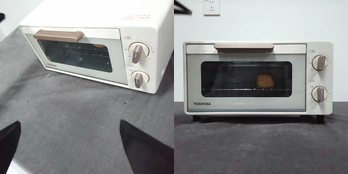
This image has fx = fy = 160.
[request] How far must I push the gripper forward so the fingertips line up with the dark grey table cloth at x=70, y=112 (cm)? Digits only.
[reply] 29
